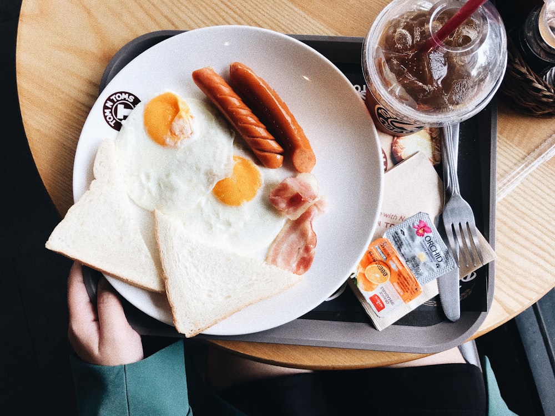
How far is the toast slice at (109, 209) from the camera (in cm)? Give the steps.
Edges: (48, 238), (164, 289)
True size across the view ≈ 10.8 cm
Size in pixels = √((164 - 48)² + (289 - 238)²) = 127 px
Focal length ≈ 490 px
Distance = focal length × true size / size in pixels = 490 × 10.8 / 127 = 41.7 cm
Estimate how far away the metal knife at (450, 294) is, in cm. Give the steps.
Edges: (451, 270), (453, 321)
True size across the view ≈ 4.6 cm
Size in pixels = √((453 - 451)² + (321 - 270)²) = 51 px
Distance = focal length × true size / size in pixels = 490 × 4.6 / 51 = 44.2 cm
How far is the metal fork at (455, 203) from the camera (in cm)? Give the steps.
Edges: (443, 127), (467, 267)
True size across the view ≈ 12.6 cm
Size in pixels = √((467 - 443)² + (267 - 127)²) = 142 px
Distance = focal length × true size / size in pixels = 490 × 12.6 / 142 = 43.5 cm
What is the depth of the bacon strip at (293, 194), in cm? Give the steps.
Edges: (276, 211), (313, 176)
True size across the view ≈ 4.4 cm
Size in pixels = √((313 - 276)² + (211 - 176)²) = 51 px
Distance = focal length × true size / size in pixels = 490 × 4.4 / 51 = 42.3 cm
